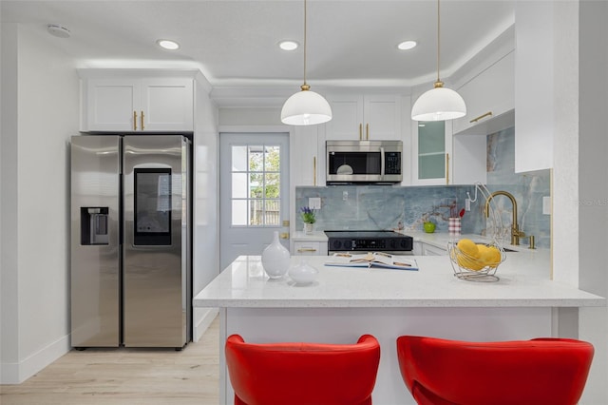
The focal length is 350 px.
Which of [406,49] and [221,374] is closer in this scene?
[221,374]

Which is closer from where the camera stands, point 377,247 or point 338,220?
point 377,247

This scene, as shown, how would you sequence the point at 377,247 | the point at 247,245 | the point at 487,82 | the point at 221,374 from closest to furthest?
the point at 221,374 < the point at 487,82 < the point at 377,247 < the point at 247,245

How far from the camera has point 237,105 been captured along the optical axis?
374 cm

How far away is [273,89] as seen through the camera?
139 inches

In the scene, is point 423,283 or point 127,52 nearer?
point 423,283

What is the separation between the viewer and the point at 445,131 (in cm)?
336

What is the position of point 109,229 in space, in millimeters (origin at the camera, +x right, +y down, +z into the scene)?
(-1597, 223, 2859)

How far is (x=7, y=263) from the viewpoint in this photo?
2332mm

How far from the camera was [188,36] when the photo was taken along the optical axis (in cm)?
253

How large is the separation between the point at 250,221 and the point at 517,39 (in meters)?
2.91

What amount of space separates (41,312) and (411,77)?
12.2 ft

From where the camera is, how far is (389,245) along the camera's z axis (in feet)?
10.7

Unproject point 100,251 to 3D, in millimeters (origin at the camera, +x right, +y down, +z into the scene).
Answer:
(-1671, 401, 2854)

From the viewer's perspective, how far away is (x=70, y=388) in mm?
2299

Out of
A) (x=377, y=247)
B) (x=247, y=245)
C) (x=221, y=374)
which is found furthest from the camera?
(x=247, y=245)

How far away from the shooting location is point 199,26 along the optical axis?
2383 millimetres

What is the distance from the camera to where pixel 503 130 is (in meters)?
3.07

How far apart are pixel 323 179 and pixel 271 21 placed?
166cm

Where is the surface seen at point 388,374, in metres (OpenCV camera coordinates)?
(0.34, 0.69, 1.41)

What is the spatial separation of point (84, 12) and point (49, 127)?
3.04ft

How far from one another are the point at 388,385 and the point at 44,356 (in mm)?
2547

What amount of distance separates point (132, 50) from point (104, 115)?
24.5 inches
